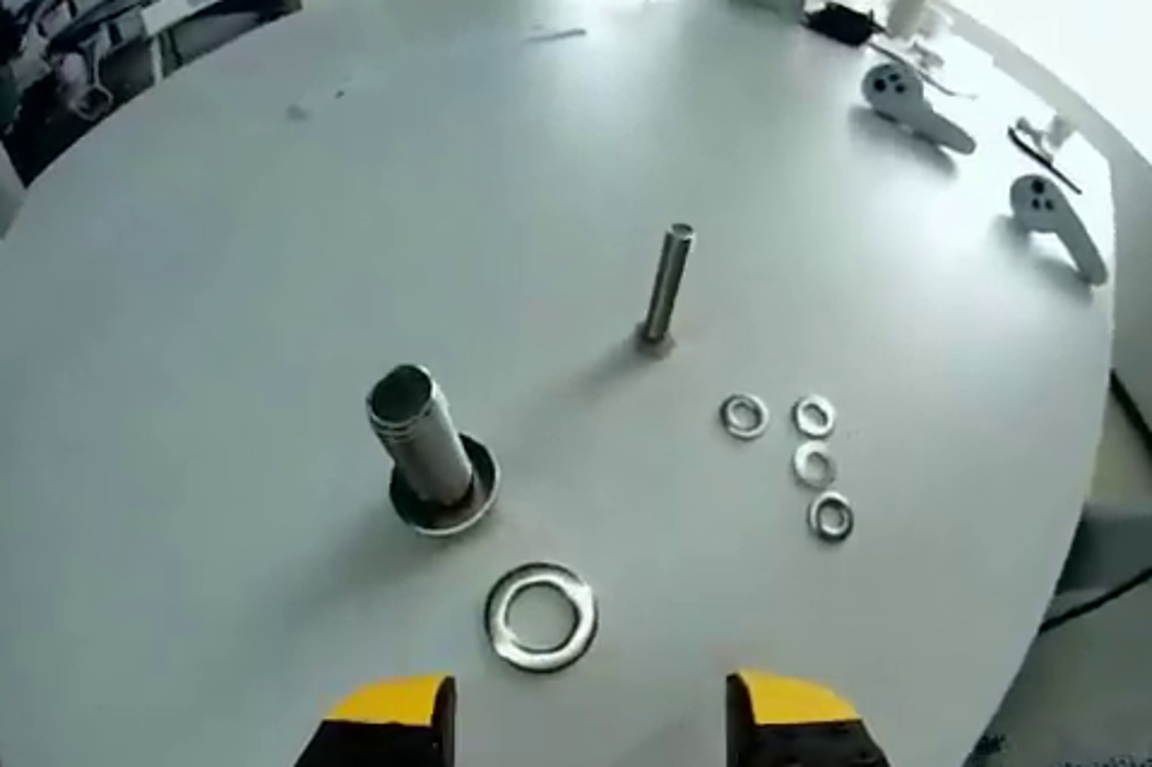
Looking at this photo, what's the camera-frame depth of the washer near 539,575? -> Approximately 16.2 cm
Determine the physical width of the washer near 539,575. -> Approximately 3.6 cm
